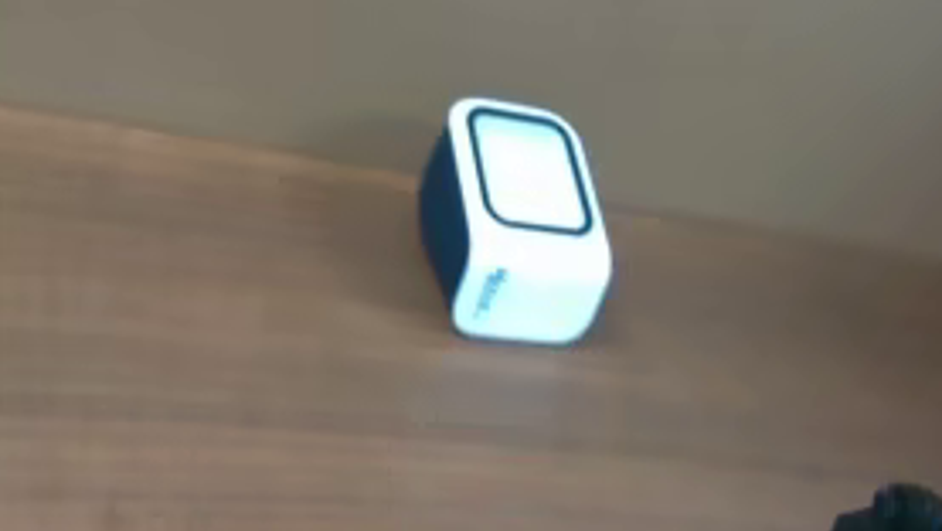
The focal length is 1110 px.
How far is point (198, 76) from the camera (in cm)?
68.4
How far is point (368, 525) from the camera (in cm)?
49.0
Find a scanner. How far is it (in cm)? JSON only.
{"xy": [522, 219], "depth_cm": 61.5}
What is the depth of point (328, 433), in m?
0.528
